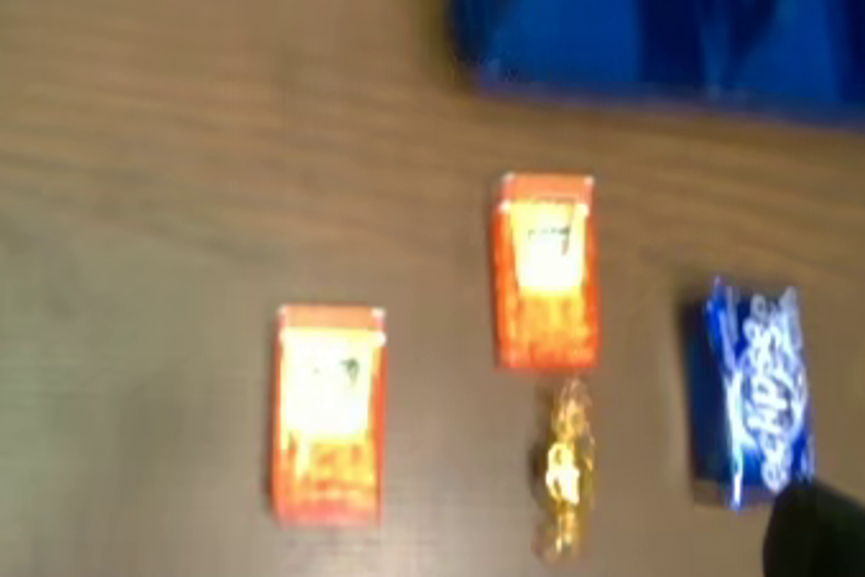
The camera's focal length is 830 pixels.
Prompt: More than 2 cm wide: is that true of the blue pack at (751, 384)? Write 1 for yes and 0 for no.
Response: 1

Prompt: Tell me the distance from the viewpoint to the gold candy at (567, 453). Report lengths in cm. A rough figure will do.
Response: Somewhere near 31 cm.

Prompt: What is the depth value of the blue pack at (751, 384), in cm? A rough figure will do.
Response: Estimated at 31 cm.

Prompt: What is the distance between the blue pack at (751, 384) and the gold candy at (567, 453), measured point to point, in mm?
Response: Around 74 mm.

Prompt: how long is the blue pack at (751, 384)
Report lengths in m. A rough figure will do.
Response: I make the blue pack at (751, 384) about 0.08 m.

